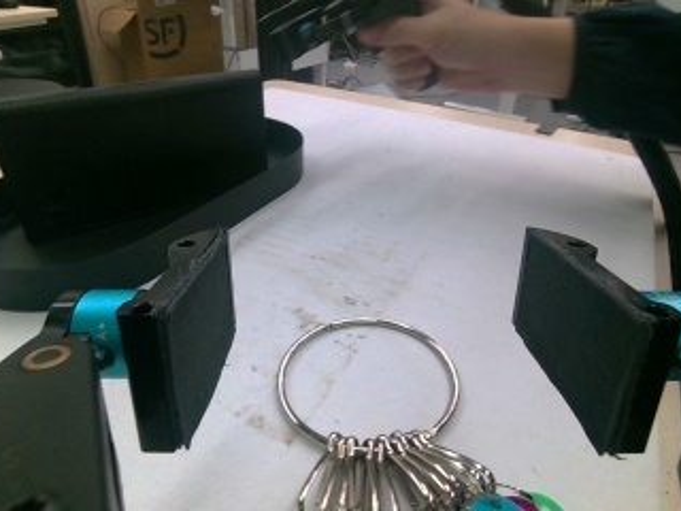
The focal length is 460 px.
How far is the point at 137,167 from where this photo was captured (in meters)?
0.333

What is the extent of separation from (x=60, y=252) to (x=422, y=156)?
1.103 ft

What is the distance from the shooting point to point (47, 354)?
0.224 ft

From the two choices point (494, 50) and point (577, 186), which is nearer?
point (494, 50)

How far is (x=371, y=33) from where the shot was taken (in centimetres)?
35.1

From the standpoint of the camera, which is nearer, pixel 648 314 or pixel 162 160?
pixel 648 314

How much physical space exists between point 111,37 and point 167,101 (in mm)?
2499

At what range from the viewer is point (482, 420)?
0.211m

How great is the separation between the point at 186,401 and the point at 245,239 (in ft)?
0.847

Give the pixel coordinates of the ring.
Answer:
[369,386]

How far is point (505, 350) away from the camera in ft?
0.816

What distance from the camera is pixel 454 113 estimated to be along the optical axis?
23.92 inches

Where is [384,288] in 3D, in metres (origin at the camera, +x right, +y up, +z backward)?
(0.027, -0.021, -0.290)

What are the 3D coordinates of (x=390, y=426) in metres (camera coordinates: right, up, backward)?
(0.022, -0.077, -0.206)

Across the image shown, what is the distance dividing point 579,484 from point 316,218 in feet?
0.792

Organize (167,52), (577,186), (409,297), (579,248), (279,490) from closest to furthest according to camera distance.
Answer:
(579,248)
(279,490)
(409,297)
(577,186)
(167,52)

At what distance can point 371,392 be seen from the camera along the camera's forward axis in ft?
0.728

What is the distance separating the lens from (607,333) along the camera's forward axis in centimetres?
7.8
